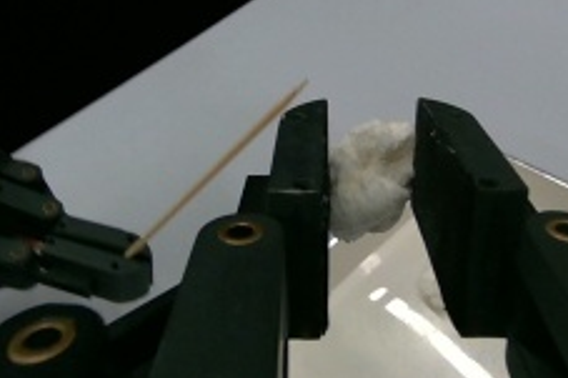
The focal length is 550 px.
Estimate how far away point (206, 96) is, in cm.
43.5
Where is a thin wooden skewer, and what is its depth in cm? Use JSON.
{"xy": [228, 153], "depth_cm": 34.5}
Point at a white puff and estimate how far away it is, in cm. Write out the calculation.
Position in the image: (369, 161)
Endpoints: (371, 121), (371, 231)
Size in the image = 231 - 121 = 110 px
Physical size: about 2.0 cm
Distance from the camera = focal length * physical size / size in the image = 550 * 2.0 / 110 = 10.0 cm
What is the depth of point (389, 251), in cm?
25.3
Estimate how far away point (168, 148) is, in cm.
39.5
